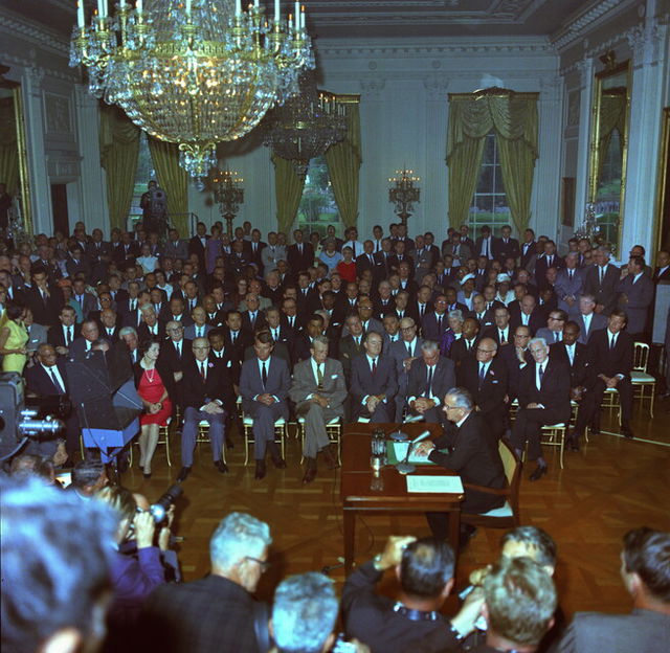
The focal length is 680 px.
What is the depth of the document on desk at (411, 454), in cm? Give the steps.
Edge pixels: (390, 461), (432, 461)
Actual size parallel to the image plane ≈ 31.0 cm
Apparent size = 432 − 390 = 42 px
Depth = focal length × actual size ÷ apparent size = 680 × 31.0 ÷ 42 = 501.9 cm
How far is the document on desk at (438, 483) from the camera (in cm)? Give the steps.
Edge pixels: (406, 484), (463, 485)
Actual size parallel to the image plane ≈ 38.2 cm
Apparent size = √((463 − 406)² + (485 − 484)²) = 57 px
Depth = focal length × actual size ÷ apparent size = 680 × 38.2 ÷ 57 = 455.7 cm
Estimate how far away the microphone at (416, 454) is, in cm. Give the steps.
Edge pixels: (428, 430), (403, 474)
Actual size parallel to the image plane ≈ 35.9 cm
Apparent size = √((428 − 403)² + (474 − 430)²) = 51 px
Depth = focal length × actual size ÷ apparent size = 680 × 35.9 ÷ 51 = 478.7 cm
